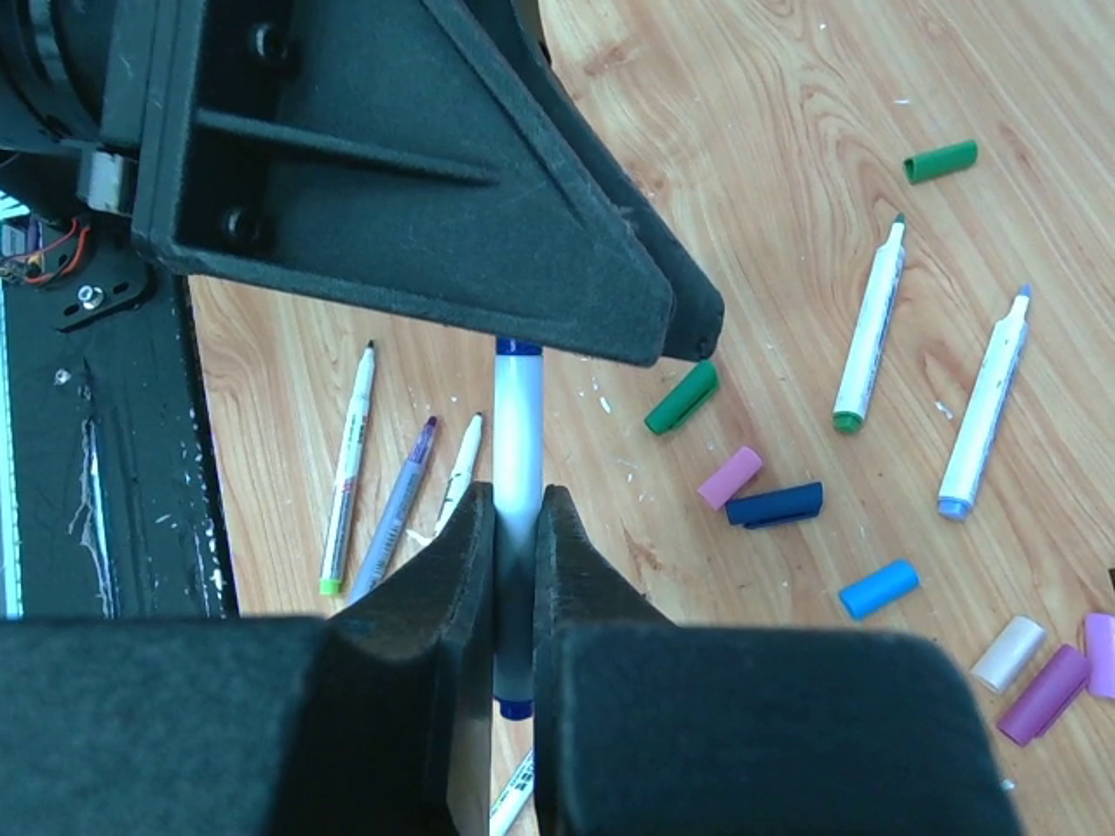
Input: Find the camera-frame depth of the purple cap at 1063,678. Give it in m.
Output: The purple cap at 1063,678 sits about 0.254 metres away.
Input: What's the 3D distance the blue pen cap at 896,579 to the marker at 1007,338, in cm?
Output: About 11.7 centimetres apart.
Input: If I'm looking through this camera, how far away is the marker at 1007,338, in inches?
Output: Looks like 11.6 inches.
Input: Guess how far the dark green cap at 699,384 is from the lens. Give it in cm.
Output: Estimated at 31.7 centimetres.
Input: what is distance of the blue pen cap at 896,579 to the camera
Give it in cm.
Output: The camera is 27.7 centimetres from the blue pen cap at 896,579.
